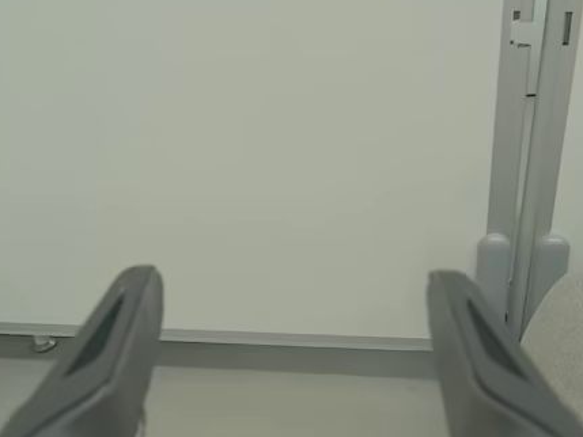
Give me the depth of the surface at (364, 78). 77.6cm
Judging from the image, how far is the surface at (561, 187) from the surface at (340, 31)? 31.7cm
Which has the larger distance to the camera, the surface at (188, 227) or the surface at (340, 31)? the surface at (188, 227)
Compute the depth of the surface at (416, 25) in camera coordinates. 74.7cm
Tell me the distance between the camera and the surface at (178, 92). 81.0cm
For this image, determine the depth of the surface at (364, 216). 84.1cm
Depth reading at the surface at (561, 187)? 79.1cm
